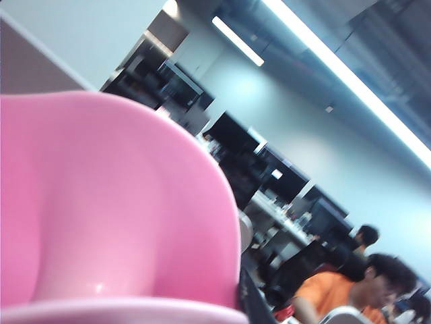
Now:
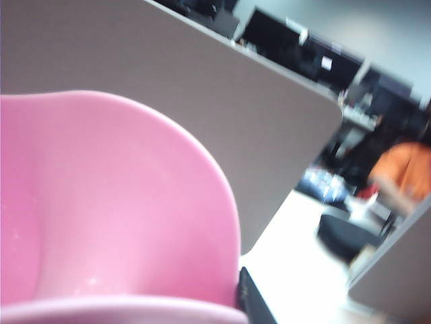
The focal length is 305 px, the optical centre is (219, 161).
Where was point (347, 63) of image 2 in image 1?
[294, 178]
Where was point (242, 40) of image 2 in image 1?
[208, 136]
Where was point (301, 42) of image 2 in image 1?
[256, 151]
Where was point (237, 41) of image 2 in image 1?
[204, 134]
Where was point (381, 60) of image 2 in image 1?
[324, 184]
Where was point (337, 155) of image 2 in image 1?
[273, 264]
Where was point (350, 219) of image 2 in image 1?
out of view
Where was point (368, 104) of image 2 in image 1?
[307, 220]
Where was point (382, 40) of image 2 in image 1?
[327, 167]
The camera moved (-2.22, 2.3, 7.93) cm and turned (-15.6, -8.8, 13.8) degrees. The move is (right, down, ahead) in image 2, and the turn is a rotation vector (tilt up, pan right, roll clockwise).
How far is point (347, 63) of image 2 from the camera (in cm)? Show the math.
Same point in image 1: (294, 178)
Lens distortion: small
With the camera's turn undone = (294, 178) rotated by (15.6, 8.8, -13.8) degrees = (341, 67)
Shift in x = 341 − 347 = -6 px, too small to triangulate
Estimated depth ≈ 322.0 cm
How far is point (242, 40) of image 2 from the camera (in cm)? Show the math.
Same point in image 1: (208, 136)
Lens distortion: small
With the camera's turn undone = (208, 136) rotated by (15.6, 8.8, -13.8) degrees = (239, 46)
Shift in y = 46 − 40 = 6 px, too small to triangulate
Estimated depth ≈ 310.0 cm
